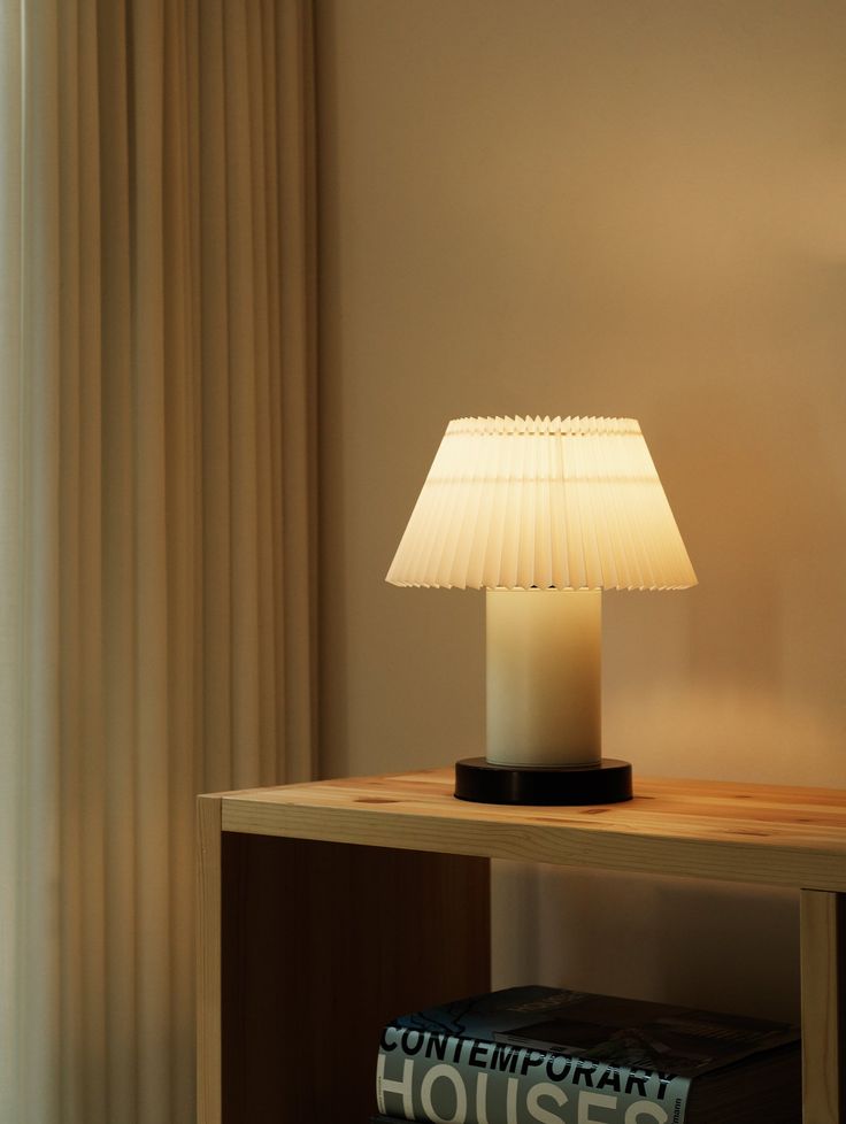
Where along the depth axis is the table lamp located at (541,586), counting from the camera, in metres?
1.93 metres
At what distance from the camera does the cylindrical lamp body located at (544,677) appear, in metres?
1.99 metres
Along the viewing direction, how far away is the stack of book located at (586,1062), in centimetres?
186 centimetres
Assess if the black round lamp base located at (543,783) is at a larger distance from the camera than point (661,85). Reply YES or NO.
NO
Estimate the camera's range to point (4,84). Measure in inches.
86 inches
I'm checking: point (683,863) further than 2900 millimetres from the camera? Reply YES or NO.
NO
